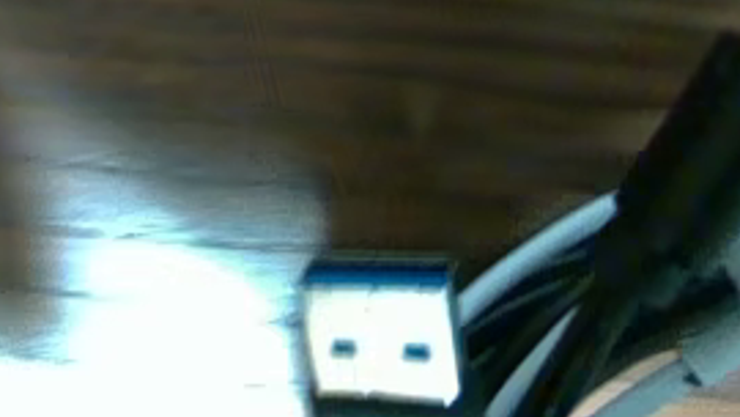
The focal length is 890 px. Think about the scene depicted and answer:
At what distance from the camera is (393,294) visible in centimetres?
8.0

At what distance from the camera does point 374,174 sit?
11.2 cm

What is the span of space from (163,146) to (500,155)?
0.041 m

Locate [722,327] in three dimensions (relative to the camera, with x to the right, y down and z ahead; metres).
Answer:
(0.036, 0.012, 0.096)

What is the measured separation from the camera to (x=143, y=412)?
118 mm

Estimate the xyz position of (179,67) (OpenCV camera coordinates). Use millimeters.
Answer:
(-23, -17, 104)

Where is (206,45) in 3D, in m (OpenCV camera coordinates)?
(-0.019, -0.019, 0.104)

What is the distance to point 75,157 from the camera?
105 millimetres

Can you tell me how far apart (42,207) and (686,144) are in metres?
0.073

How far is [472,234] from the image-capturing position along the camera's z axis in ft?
0.382

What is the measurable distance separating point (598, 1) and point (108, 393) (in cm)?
7.9

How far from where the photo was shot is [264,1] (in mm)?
103

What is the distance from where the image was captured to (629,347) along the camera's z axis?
101 millimetres

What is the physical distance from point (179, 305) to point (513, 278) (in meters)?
0.042

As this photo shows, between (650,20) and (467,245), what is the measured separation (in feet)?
0.112

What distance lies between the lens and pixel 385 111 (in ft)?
0.359

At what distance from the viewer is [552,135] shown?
114 mm

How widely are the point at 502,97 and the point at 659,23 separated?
2.0 cm
